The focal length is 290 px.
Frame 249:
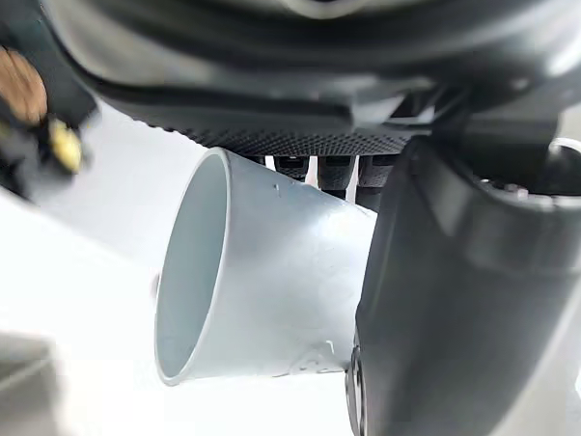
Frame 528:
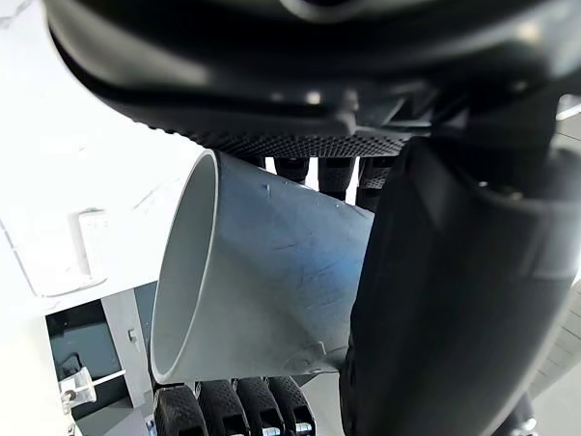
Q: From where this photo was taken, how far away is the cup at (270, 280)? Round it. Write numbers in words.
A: eight centimetres
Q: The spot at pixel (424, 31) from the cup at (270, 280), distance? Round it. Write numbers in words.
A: six centimetres
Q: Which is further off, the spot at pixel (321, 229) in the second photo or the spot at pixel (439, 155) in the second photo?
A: the spot at pixel (321, 229) in the second photo
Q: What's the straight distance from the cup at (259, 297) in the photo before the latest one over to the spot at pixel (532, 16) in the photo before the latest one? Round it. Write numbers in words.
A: seven centimetres
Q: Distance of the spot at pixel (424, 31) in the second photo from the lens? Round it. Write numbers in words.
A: four centimetres
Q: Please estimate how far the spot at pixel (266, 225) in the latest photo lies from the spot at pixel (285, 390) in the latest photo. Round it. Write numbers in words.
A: fourteen centimetres
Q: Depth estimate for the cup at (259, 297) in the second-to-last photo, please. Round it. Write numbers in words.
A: eight centimetres
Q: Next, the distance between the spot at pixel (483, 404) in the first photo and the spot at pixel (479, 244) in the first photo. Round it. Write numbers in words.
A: four centimetres
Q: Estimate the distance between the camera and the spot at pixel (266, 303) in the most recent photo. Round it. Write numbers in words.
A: eight centimetres
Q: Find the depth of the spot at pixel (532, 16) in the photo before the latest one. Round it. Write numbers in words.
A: four centimetres
